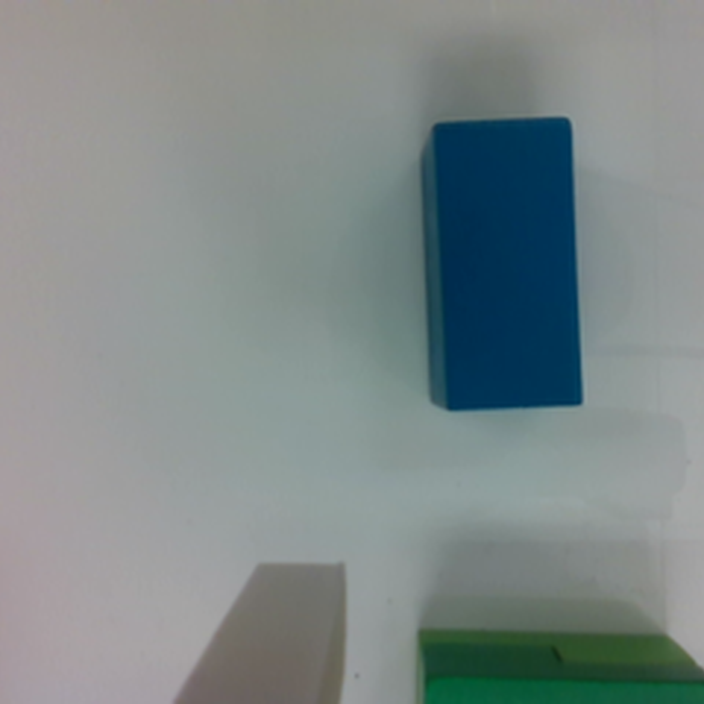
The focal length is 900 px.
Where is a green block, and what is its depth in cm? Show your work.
Location: (467, 667)
Opposite edges: (420, 667), (696, 667)
Size in pixels = 696 - 420 = 276 px
Actual size ≈ 5.8 cm
Depth = focal length · actual size / size in pixels = 900 · 5.8 / 276 = 18.9 cm
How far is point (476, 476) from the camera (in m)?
0.213
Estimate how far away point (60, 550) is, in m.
0.212
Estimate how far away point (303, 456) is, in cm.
21.2
